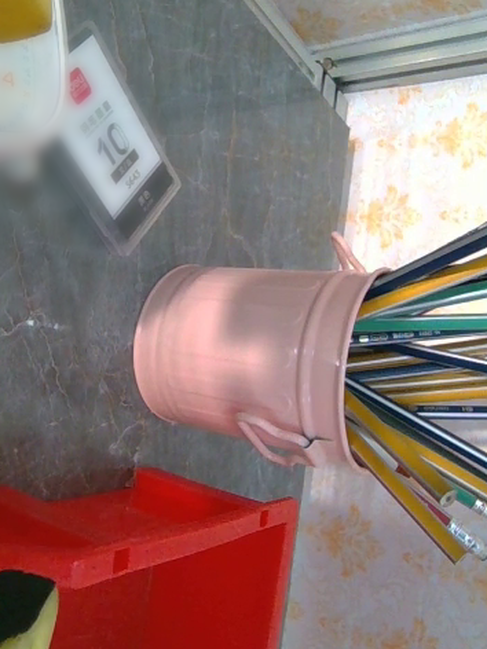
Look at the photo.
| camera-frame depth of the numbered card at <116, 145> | 240 millimetres. |
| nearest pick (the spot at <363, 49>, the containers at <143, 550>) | The containers at <143, 550>. |
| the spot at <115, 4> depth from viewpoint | 244 millimetres. |
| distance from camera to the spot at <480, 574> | 416 millimetres. |
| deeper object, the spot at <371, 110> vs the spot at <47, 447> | The spot at <371, 110>. |
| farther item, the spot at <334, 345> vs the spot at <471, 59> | The spot at <471, 59>. |
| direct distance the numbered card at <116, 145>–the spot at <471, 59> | 351 millimetres. |
